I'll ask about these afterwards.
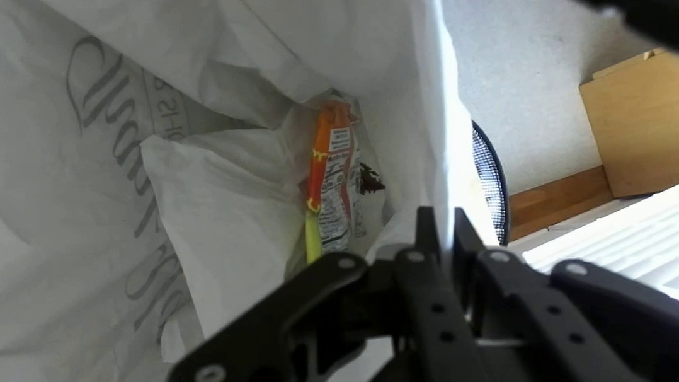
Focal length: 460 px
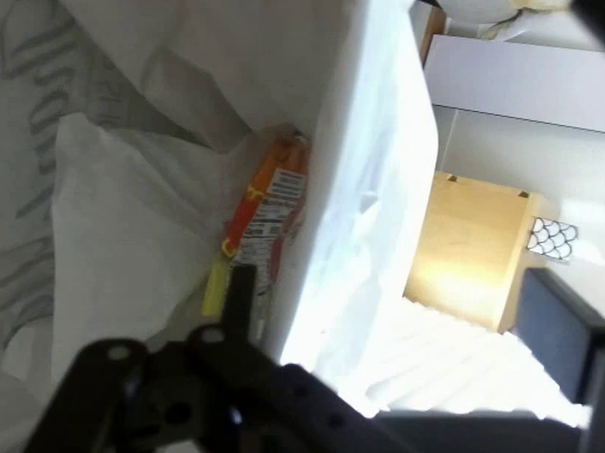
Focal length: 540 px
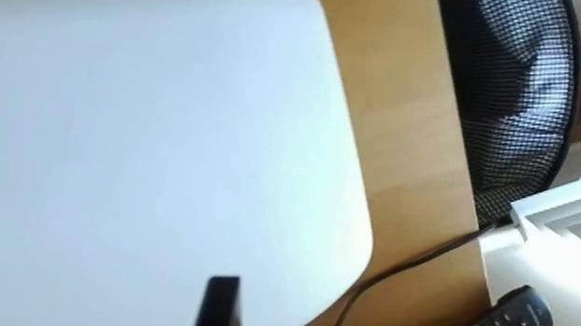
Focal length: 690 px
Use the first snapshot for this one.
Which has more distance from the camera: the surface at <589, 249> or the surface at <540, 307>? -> The surface at <589, 249>
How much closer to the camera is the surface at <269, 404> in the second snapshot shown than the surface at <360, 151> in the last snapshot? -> 45 centimetres
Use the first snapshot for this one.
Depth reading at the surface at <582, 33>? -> 182 centimetres
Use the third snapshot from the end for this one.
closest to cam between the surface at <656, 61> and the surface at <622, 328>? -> The surface at <622, 328>
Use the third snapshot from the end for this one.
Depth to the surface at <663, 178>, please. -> 158 centimetres
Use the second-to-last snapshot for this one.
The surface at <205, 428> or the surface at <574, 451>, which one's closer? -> The surface at <574, 451>
